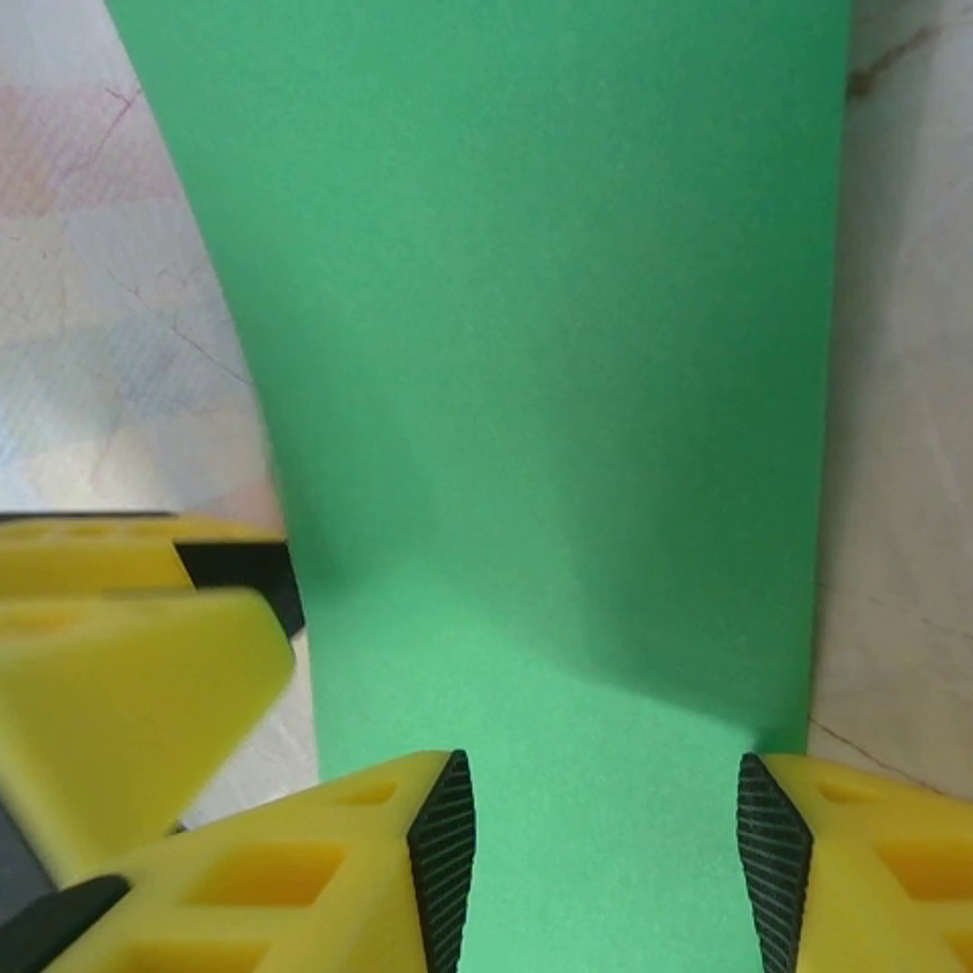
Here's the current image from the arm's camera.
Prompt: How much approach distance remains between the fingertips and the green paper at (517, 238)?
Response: ~1.8 cm

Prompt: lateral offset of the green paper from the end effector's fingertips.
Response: Left: 1.0 cm

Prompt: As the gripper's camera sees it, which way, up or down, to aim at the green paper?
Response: Up

